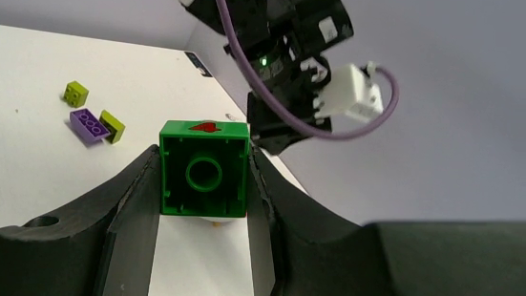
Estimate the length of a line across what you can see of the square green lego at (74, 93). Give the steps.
Actual size: about 3.7 cm
Edges: (66, 88), (85, 101)
Apparent size = sqrt((85 - 66)^2 + (101 - 88)^2) = 23 px
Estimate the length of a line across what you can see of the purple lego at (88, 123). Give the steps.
Actual size: about 3.9 cm
Edges: (78, 134), (95, 118)
Apparent size = sqrt((95 - 78)^2 + (134 - 118)^2) = 23 px
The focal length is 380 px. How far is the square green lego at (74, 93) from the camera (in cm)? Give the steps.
Depth = focal length * actual size / apparent size = 380 * 3.7 / 23 = 61.1 cm
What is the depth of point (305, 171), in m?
0.766
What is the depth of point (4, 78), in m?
0.603
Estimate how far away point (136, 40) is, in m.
0.955
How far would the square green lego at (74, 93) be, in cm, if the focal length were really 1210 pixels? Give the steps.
Depth = focal length * actual size / apparent size = 1210 * 3.7 / 23 = 194.7 cm
